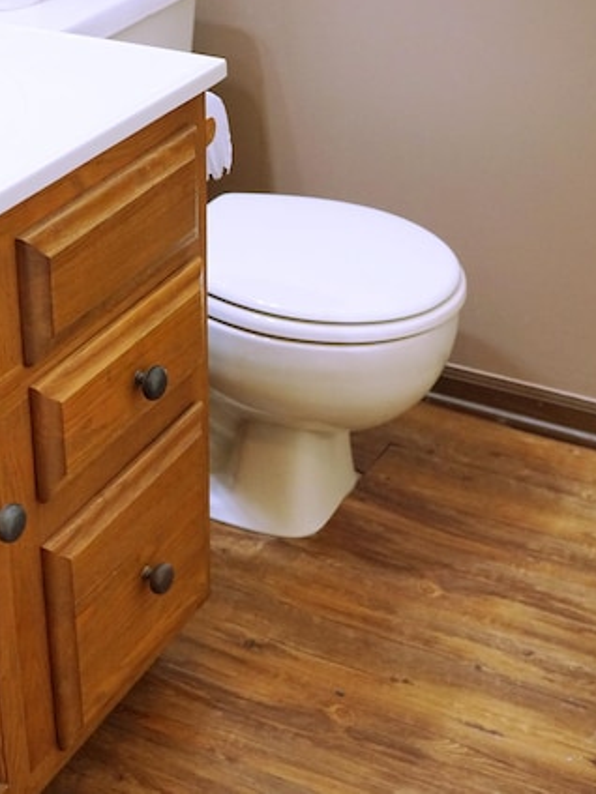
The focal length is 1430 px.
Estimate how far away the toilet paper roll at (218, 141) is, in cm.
219.9
